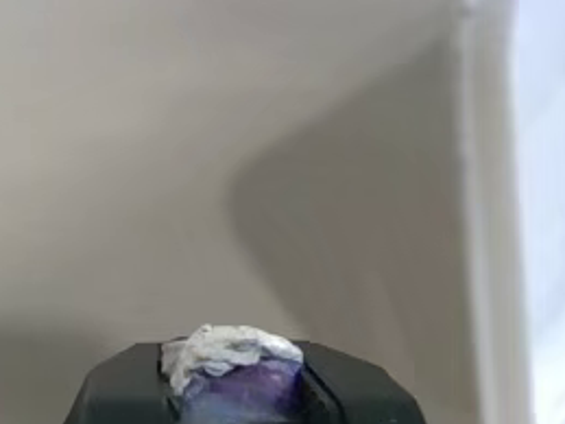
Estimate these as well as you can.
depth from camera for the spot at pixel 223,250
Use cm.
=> Roughly 19.5 centimetres.
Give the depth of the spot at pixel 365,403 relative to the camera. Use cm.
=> 7.6 centimetres or so.
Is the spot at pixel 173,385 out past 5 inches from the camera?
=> no
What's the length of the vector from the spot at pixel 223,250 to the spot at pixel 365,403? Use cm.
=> Best guess: 12.1 centimetres.
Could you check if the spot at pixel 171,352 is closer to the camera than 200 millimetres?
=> yes
